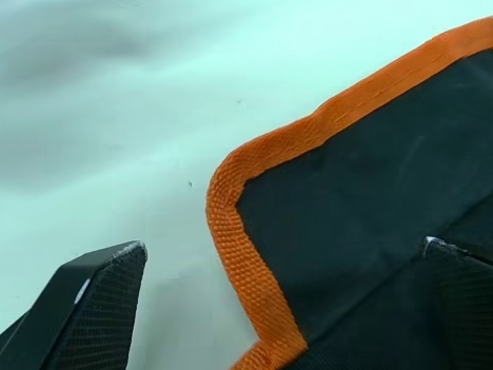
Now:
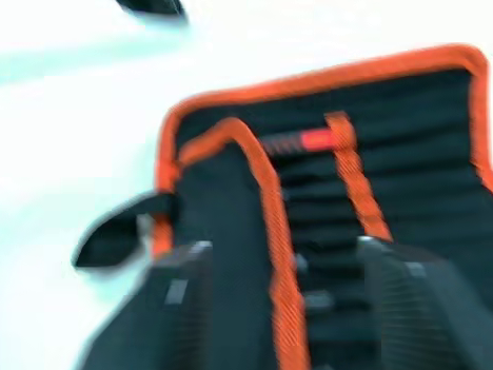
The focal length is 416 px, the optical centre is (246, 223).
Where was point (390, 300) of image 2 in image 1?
on the gripper
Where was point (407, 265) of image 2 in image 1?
on the gripper
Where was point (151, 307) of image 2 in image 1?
on the gripper
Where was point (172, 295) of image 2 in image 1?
on the gripper
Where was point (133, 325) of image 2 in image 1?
on the gripper
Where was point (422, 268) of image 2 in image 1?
on the gripper
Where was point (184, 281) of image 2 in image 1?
on the gripper
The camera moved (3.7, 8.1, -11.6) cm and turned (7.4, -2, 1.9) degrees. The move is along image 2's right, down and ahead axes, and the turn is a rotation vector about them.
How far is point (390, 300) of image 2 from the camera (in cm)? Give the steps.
In image 1: it moves with the camera, so can't triangulate
Estimated depth ≈ 8.0 cm
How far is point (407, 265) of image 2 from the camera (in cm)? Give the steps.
In image 1: it moves with the camera, so can't triangulate
Estimated depth ≈ 7.4 cm
